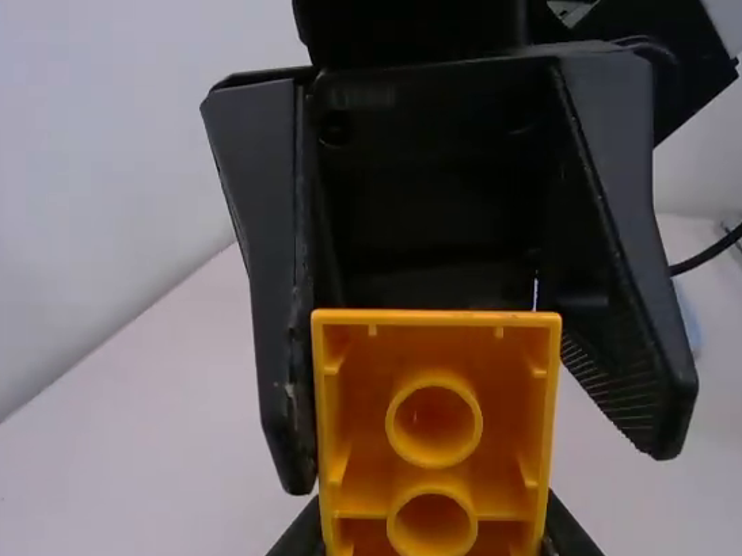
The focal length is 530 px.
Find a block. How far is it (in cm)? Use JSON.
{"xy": [433, 473], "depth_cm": 7.9}
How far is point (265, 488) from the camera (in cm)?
35.7
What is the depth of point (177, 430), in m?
0.398
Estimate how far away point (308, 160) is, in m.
0.101
